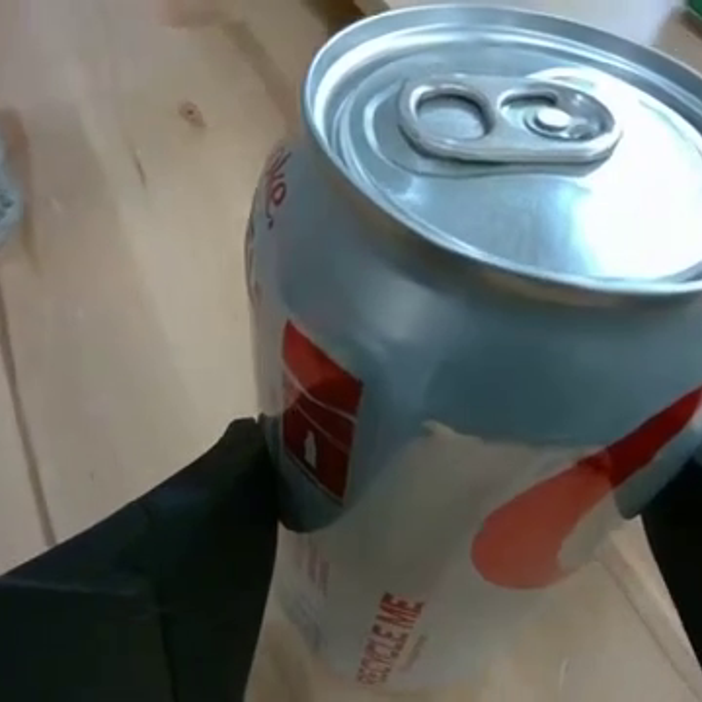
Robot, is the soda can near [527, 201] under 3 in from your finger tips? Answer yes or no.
yes
